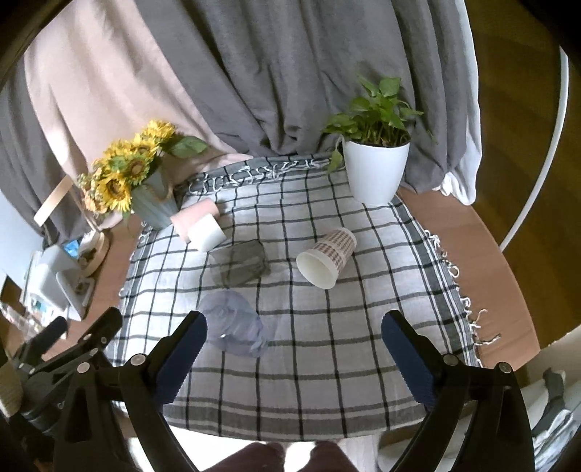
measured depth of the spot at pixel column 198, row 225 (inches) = 17
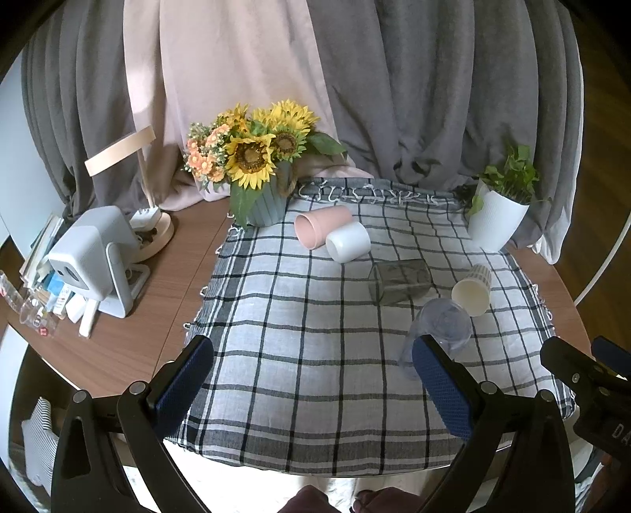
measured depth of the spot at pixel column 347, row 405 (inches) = 11
